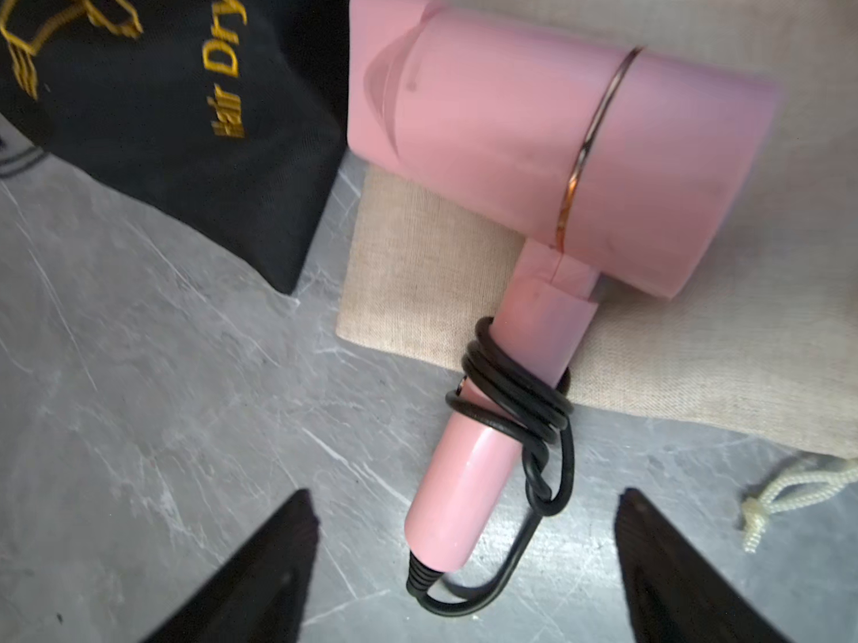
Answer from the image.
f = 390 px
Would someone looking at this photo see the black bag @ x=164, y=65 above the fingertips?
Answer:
yes
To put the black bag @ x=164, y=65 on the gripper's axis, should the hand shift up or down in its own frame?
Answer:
up
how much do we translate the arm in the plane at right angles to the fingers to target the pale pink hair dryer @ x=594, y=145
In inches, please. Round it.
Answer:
1 to the right; 3 up
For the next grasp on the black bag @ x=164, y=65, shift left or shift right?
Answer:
left
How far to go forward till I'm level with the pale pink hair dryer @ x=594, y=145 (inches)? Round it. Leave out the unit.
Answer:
2
